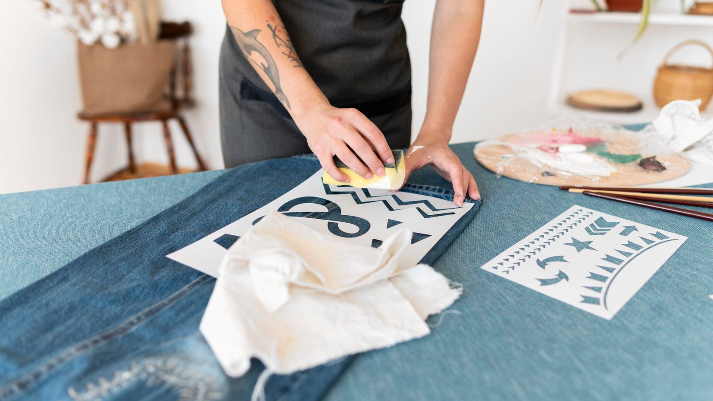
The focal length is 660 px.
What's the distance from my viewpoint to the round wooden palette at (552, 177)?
95.7 centimeters

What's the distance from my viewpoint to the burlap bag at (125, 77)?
198.8 centimeters

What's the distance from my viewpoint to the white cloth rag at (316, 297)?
63.8 centimeters

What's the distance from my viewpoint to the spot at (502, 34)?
218.6 centimeters

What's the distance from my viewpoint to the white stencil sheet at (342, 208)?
84.4 centimeters

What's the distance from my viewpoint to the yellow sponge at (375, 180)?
82.5 centimeters

